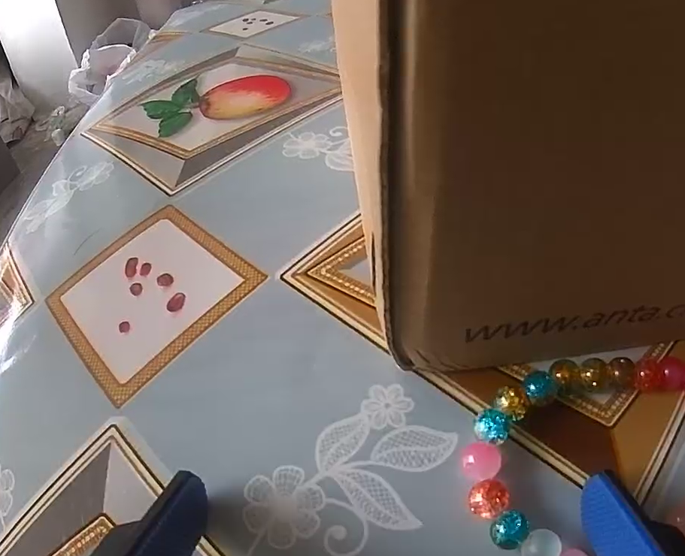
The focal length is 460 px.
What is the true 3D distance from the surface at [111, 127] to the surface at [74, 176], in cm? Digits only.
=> 4.8
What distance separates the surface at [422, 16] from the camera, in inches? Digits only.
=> 2.1
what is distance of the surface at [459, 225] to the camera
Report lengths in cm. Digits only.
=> 8.3
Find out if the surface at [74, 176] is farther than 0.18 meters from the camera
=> yes
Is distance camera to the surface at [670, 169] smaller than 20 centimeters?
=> yes
